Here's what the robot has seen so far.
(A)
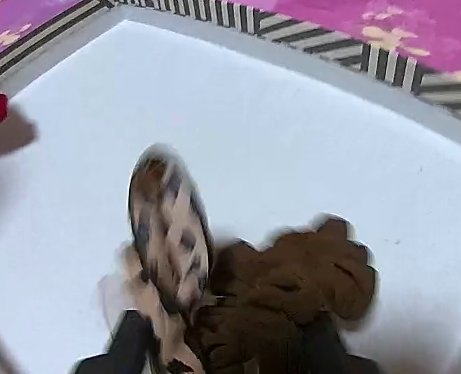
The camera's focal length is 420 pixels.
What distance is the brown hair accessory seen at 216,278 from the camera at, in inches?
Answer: about 5.3 inches
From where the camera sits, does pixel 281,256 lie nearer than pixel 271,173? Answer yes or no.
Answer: yes
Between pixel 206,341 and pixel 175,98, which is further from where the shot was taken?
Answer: pixel 175,98
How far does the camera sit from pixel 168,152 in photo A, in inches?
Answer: about 8.5 inches
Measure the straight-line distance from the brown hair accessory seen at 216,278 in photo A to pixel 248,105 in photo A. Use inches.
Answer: about 4.9 inches
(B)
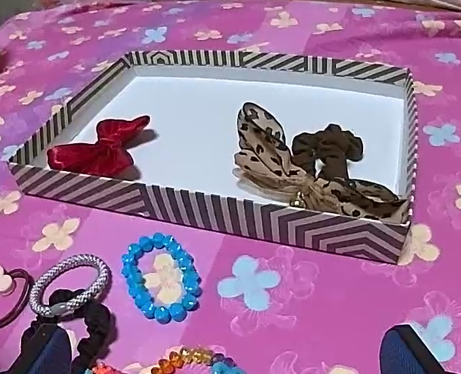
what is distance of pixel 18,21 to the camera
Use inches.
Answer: about 31.9 inches
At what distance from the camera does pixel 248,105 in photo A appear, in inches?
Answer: about 9.1 inches
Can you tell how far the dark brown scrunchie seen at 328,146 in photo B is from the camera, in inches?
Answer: about 12.3 inches
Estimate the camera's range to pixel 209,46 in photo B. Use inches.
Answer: about 22.7 inches
